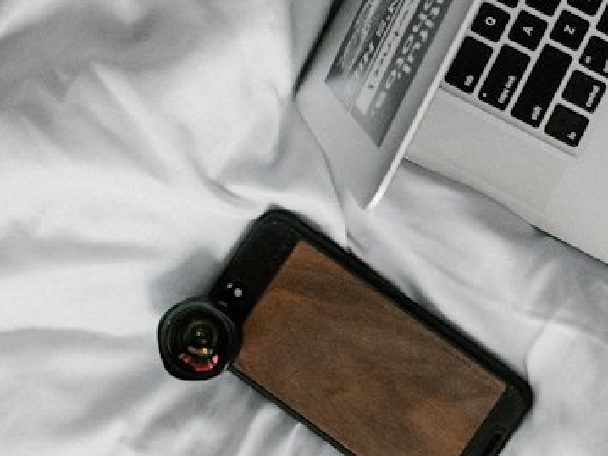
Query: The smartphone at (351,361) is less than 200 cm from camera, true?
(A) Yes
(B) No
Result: (A)
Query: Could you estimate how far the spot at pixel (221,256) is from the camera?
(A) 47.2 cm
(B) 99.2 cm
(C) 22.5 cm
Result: (B)
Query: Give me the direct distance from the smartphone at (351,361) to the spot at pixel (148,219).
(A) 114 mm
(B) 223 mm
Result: (A)
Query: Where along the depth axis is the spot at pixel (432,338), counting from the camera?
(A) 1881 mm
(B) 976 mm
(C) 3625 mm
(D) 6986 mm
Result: (B)
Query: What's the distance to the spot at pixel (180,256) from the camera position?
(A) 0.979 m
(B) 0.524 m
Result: (A)
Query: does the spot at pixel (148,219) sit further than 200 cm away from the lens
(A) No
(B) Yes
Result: (A)
